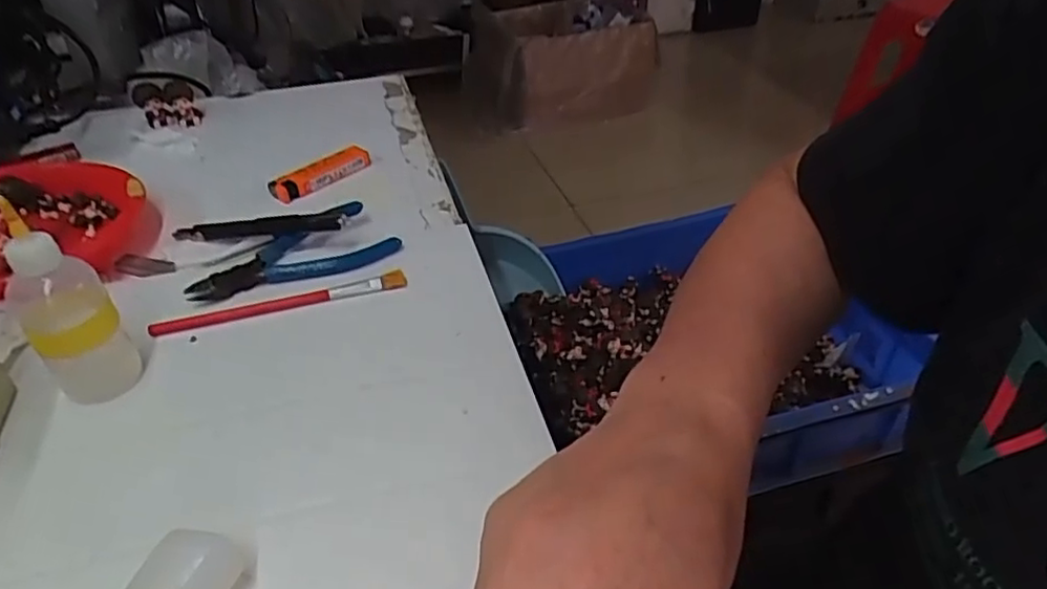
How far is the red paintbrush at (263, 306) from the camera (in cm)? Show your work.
Edges: (148, 333), (406, 277)
Physical span parallel to the image plane: about 15.7 cm
Apparent span = sqrt((406 - 148)^2 + (333 - 277)^2) = 264 px
Focal length: about 680 px
Depth = focal length * physical span / apparent span = 680 * 15.7 / 264 = 40.4 cm
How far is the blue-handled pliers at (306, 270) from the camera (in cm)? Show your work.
Edges: (185, 294), (401, 242)
Physical span parallel to the image plane: about 14.4 cm
Apparent span = sqrt((401 - 185)^2 + (294 - 242)^2) = 222 px
Depth = focal length * physical span / apparent span = 680 * 14.4 / 222 = 44.1 cm
